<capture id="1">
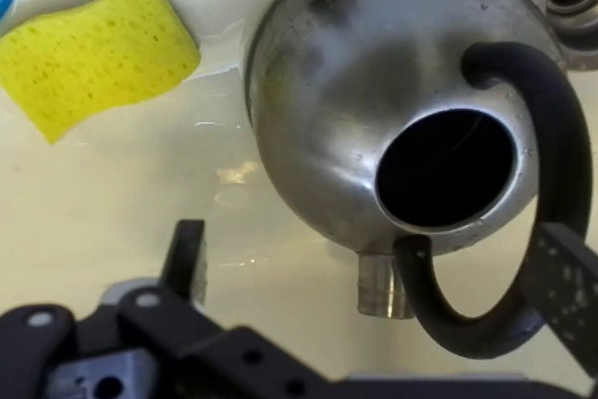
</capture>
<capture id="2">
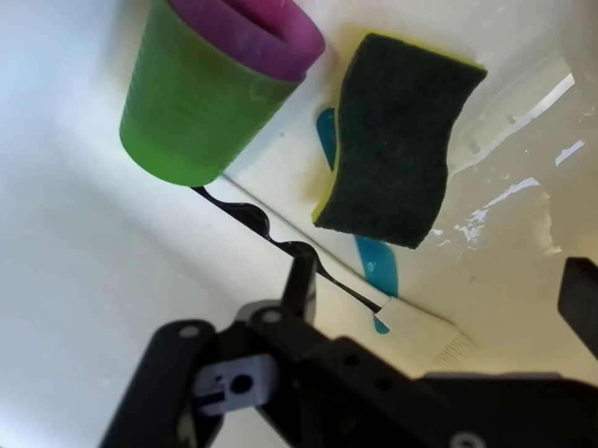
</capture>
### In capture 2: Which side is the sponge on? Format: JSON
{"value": "right"}

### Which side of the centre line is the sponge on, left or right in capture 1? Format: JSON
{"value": "left"}

